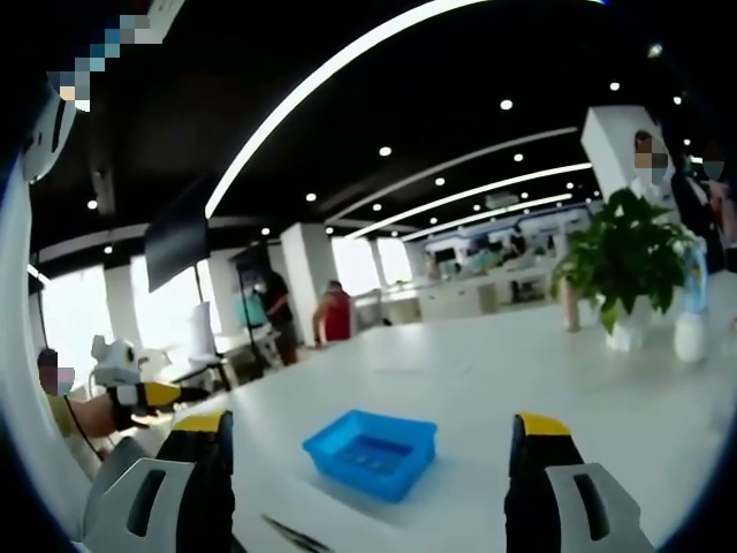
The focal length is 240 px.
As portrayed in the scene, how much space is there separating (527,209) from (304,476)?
230.93 inches

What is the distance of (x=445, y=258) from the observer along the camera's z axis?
17.283 feet

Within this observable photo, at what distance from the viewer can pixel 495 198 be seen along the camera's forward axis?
445.6cm

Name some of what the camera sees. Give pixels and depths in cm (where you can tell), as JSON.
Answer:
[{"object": "container", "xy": [371, 451], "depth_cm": 33.6}, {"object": "tweezers", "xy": [296, 537]}]

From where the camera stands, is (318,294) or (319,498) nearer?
(319,498)

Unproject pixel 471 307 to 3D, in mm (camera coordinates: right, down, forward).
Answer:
(1135, 126, 2608)

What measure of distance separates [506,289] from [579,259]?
3888 mm

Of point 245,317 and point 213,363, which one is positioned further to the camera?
point 245,317

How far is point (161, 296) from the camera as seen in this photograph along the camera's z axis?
287.5cm

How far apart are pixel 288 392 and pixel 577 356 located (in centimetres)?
79.4

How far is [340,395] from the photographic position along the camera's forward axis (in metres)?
0.592

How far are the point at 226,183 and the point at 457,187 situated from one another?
399.3 cm

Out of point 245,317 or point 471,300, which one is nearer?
point 245,317

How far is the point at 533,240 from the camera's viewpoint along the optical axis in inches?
166.93

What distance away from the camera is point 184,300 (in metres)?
3.204

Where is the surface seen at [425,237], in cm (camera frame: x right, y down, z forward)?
(118.3, -127.1, 515.4)

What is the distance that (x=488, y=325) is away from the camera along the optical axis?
0.880 metres

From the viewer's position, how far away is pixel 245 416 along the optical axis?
532 mm
